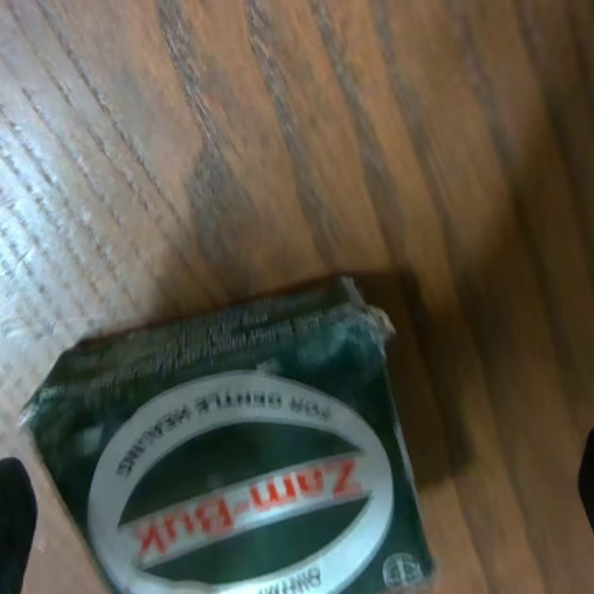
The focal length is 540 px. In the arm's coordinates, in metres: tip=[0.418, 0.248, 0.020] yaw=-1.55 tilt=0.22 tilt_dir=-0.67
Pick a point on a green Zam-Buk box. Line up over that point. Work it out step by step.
Green Zam-Buk box: pixel (213, 421)
Going straight down, the gripper lands at: (289, 491)
Error right in the picture ≈ -0.013 m
Error up in the picture ≈ 0.015 m
Picture right, in the arm's axes = (cos(yaw), sin(yaw)) = (cos(-1.55), sin(-1.55)) = (0.021, -1.000)
Picture up, in the arm's axes = (-sin(yaw), cos(yaw)) = (1.000, 0.021)
Move = error right × picture right + error up × picture up = -0.013 × (0.021, -1.000) + 0.015 × (1.000, 0.021) = (0.015, 0.013) m
Goal = tip + move = (0.418, 0.248) + (0.015, 0.013) = (0.433, 0.261) m
Distance to move = √(0.015² + 0.013²) = 0.01985 m
Lined up before moving (within 0.02 m)? 0.01985 < 0.02, so yes
